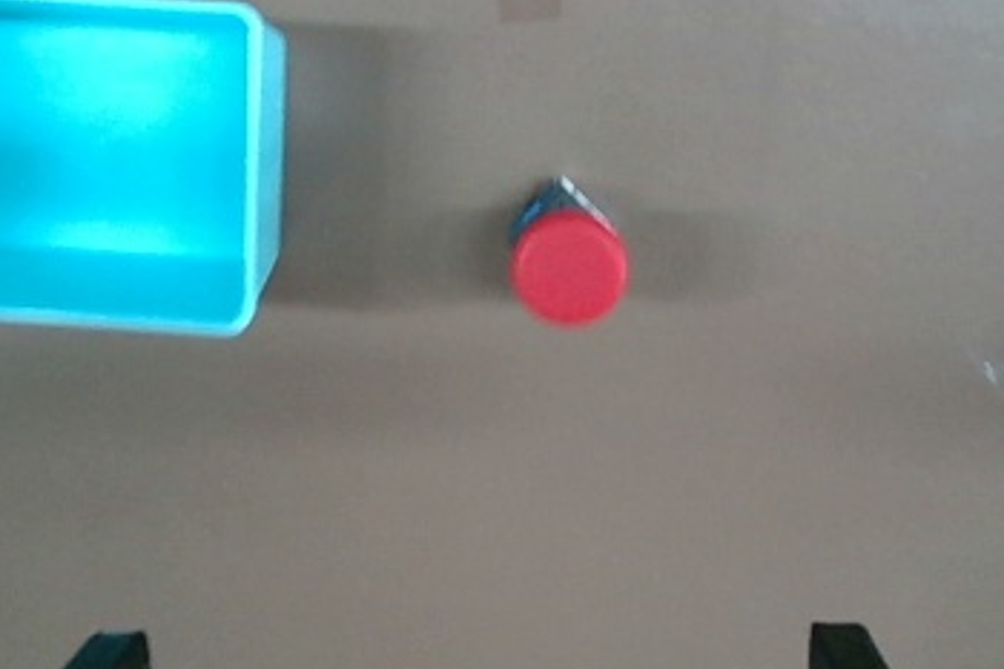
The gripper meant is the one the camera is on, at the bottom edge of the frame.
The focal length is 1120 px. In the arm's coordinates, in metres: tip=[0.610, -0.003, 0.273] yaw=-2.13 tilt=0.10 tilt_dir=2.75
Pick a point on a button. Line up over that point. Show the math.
Button: pixel (572, 268)
Going straight down, the gripper lands at: (518, 260)
Error right in the image ≈ 0.019 m
Error up in the image ≈ 0.013 m
Image right, in the arm's axes = (cos(yaw), sin(yaw)) = (cos(-2.13), sin(-2.13)) = (-0.531, -0.848)
Image up, in the arm's axes = (-sin(yaw), cos(yaw)) = (0.848, -0.531)
Move = error right × image right + error up × image up = 0.019 × (-0.531, -0.848) + 0.013 × (0.848, -0.531) = (0.001, -0.023) m
Target = tip + move = (0.610, -0.003) + (0.001, -0.023) = (0.611, -0.026) m
Distance to move = √(0.001² + (-0.023)²) = 0.023 m
Lined up already (within 0.02 m)? 0.023 ≥ 0.02, so no
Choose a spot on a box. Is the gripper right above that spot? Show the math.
Box: pixel (32, 150)
Going straight down, the gripper lands at: (518, 260)
Error right in the image ≈ -0.186 m
Error up in the image ≈ 0.048 m
Image right, in the arm's axes = (cos(yaw), sin(yaw)) = (cos(-2.13), sin(-2.13)) = (-0.531, -0.848)
Image up, in the arm's axes = (-sin(yaw), cos(yaw)) = (0.848, -0.531)
Move = error right × image right + error up × image up = -0.186 × (-0.531, -0.848) + 0.048 × (0.848, -0.531) = (0.139, 0.132) m
Target = tip + move = (0.610, -0.003) + (0.139, 0.132) = (0.749, 0.129) m
Distance to move = √(0.139² + 0.132²) = 0.192 m
Lined up (within 0.02 m)? 0.192 ≥ 0.02, so no
